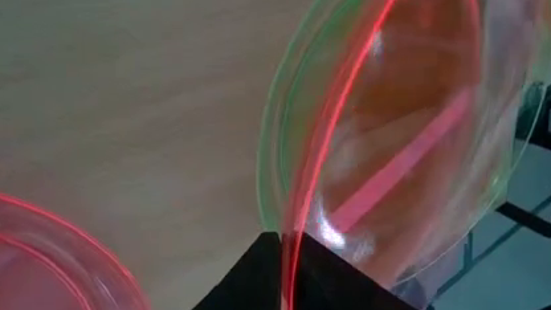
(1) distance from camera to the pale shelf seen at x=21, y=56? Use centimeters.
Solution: 11.0 cm
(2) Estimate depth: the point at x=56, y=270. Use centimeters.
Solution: 13.5 cm
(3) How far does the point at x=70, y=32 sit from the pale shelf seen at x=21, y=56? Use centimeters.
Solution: 1.4 cm
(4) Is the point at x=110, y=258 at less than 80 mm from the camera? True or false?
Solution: false
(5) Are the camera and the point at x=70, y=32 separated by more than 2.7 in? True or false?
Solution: true
